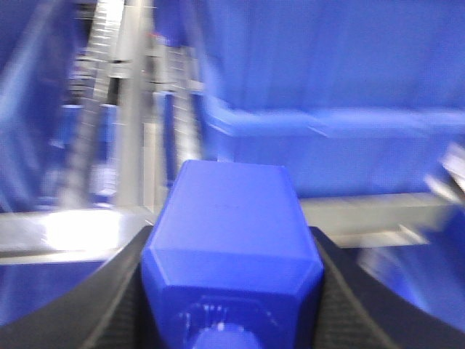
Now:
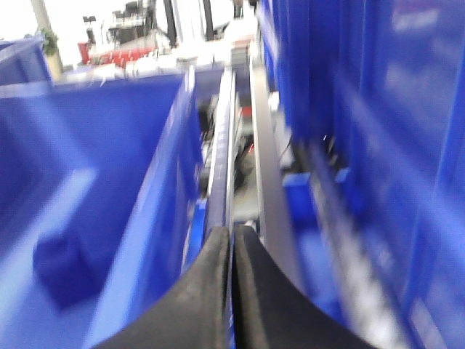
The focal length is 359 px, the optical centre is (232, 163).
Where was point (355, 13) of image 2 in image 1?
out of view
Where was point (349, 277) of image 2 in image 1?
[176, 147]
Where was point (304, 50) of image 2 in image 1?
out of view
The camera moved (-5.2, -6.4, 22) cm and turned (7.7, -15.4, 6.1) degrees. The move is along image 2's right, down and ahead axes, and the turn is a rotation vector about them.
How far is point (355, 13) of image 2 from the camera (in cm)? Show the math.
Same point in image 1: out of view, so can't triangulate
Depth by eye ≈ 43.3 cm
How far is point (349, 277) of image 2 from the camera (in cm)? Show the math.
Same point in image 1: (176, 147)
Lens distortion: small
Without the rotation = (176, 147) rotated by (-7.7, 15.4, -6.1) degrees = (274, 196)
Shift in y = 196 - 277 = -81 px
Pixels from centre = 196 - 163 = 33 px
Depth = (focal length · move down - pixels from centre · move ahead) / shift = (359 · (-6.4) - 33 · 22) / (-81) = (-2297.6 - 726) / (-81) = -3023.6 / (-81) = 37.3 cm
